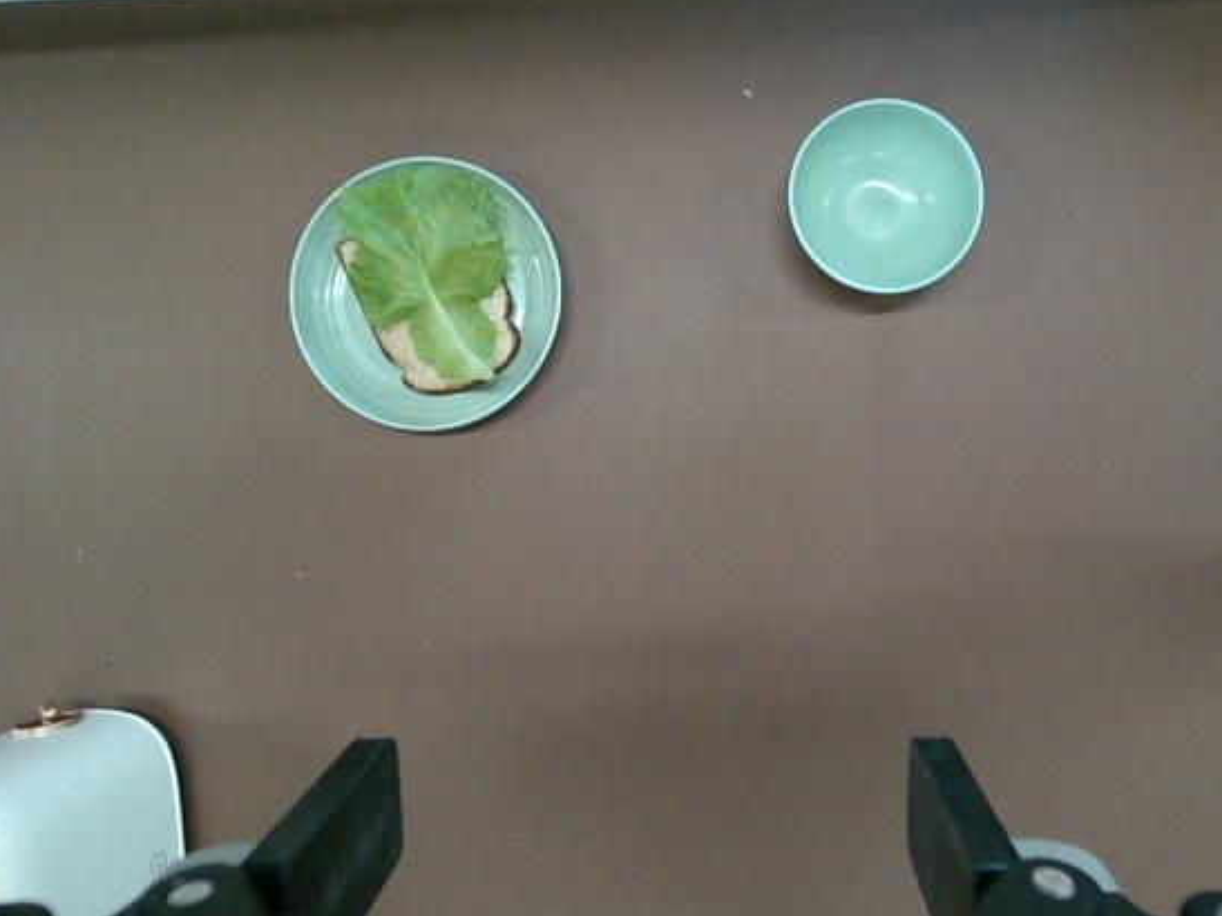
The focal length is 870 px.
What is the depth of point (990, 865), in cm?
11.2
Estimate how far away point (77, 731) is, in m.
0.594
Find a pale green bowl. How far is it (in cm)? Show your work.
Pixel: (885, 184)
Edges: (817, 127), (954, 265)
Size in pixels = √((954 − 817)² + (265 − 127)²) = 194 px
Real size ≈ 13.6 cm
Depth = focal length × real size ÷ size in pixels = 870 × 13.6 ÷ 194 = 61.0 cm
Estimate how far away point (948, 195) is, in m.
0.617
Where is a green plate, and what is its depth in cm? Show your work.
Pixel: (342, 354)
Edges: (289, 293), (561, 293)
Size in pixels = 561 − 289 = 272 px
Real size ≈ 19.9 cm
Depth = focal length × real size ÷ size in pixels = 870 × 19.9 ÷ 272 = 63.7 cm
